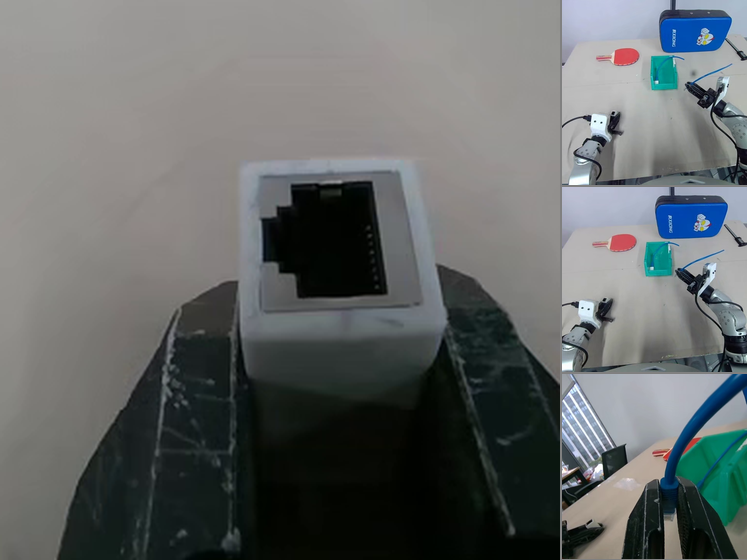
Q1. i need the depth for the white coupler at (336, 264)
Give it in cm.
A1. approx. 8.2 cm

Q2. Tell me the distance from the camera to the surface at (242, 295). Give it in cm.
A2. approx. 6.9 cm

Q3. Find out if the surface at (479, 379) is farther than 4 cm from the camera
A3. yes

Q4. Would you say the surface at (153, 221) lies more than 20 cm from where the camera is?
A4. no

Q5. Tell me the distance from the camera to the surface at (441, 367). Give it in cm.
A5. approx. 7.0 cm

